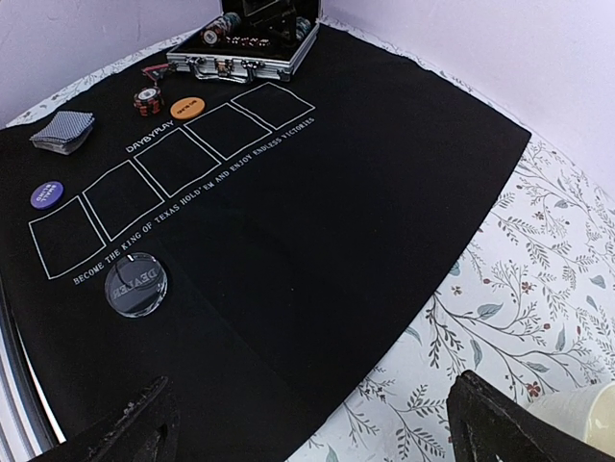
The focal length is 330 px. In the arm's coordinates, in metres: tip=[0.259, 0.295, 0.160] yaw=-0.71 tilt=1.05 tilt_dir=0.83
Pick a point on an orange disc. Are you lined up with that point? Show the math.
Orange disc: at (186, 108)
Where the gripper would land if it went straight down: (303, 419)
Error right in the picture ≈ -0.156 m
Error up in the picture ≈ 0.360 m
Picture right, in the arm's axes = (cos(yaw), sin(yaw)) = (cos(-0.71), sin(-0.71)) = (0.758, -0.652)
Picture up, in the arm's axes = (-sin(yaw), cos(yaw)) = (0.652, 0.758)
Move = error right × picture right + error up × picture up = -0.156 × (0.758, -0.652) + 0.360 × (0.652, 0.758) = (0.116, 0.375) m
Target = tip + move = (0.259, 0.295) + (0.116, 0.375) = (0.375, 0.670) m
Distance to move = √(0.116² + 0.375²) = 0.393 m
Lined up (within 0.02 m)? 0.393 ≥ 0.02, so no
